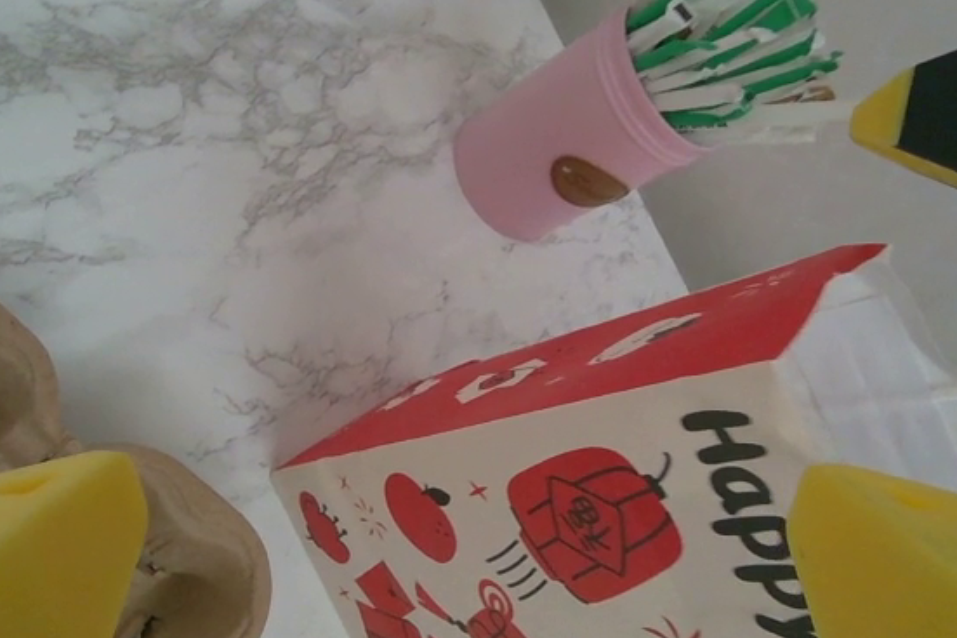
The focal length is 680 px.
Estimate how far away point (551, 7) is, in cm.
71.3
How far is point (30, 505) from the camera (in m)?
0.075
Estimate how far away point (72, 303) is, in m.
0.308
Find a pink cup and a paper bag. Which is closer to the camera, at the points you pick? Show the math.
Pink cup: pixel (574, 138), depth: about 41.5 cm
Paper bag: pixel (551, 524), depth: about 21.0 cm
Depths: 21.0 < 41.5
Answer: paper bag
